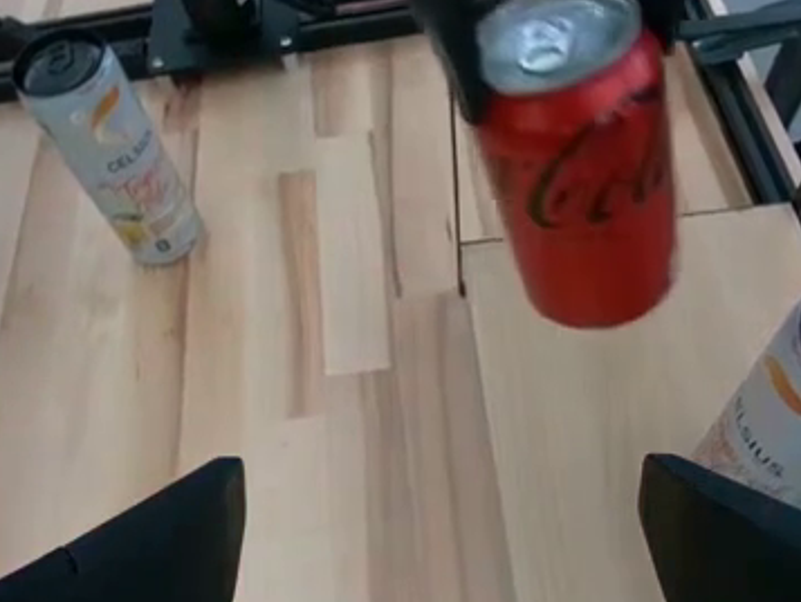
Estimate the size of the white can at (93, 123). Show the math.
Actual size ≈ 15.5 cm
Edge pixels: (45, 36), (169, 261)
Size in the image = √((169 − 45)² + (261 − 36)²) = 257 px
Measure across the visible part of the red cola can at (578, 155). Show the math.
Actual size ≈ 6.2 cm
Edge pixels: (488, 165), (669, 146)
Size in the image = √((669 − 488)² + (165 − 146)²) = 182 px
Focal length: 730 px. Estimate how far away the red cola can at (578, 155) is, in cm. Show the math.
Depth = focal length × actual size / size in the image = 730 × 6.2 / 182 = 24.9 cm
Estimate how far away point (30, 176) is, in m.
0.579
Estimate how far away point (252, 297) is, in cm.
49.9
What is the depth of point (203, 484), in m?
0.094
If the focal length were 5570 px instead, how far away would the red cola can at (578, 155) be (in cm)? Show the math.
Depth = focal length × actual size / size in the image = 5570 × 6.2 / 182 = 189.7 cm
